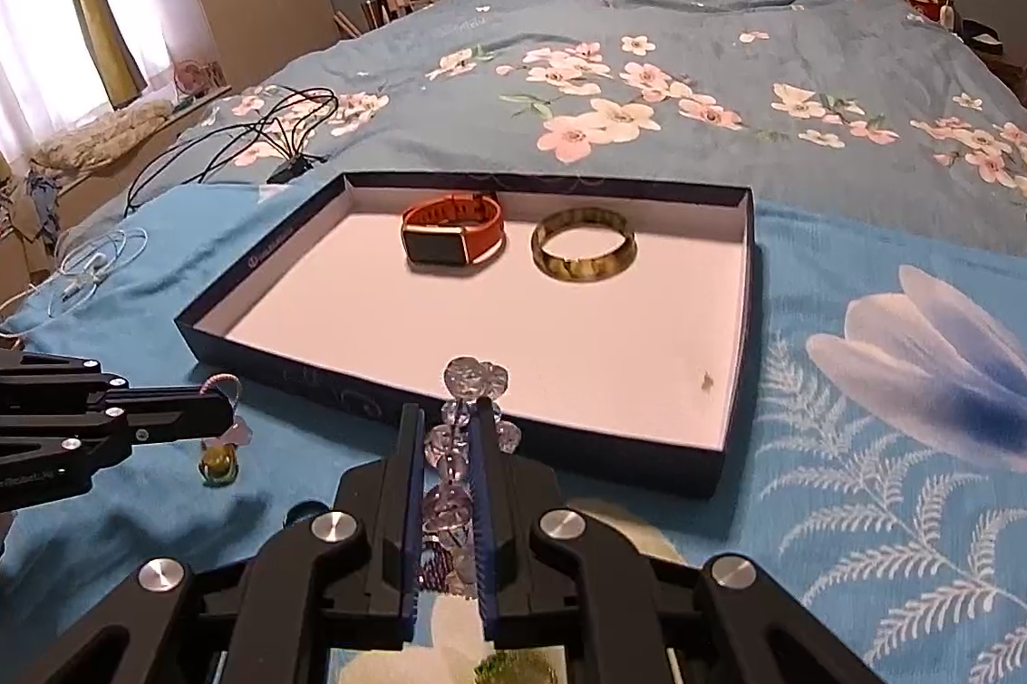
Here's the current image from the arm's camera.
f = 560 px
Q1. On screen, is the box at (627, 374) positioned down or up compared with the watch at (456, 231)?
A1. Down.

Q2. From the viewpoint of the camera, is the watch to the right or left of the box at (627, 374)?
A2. Left.

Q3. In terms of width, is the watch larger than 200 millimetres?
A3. No.

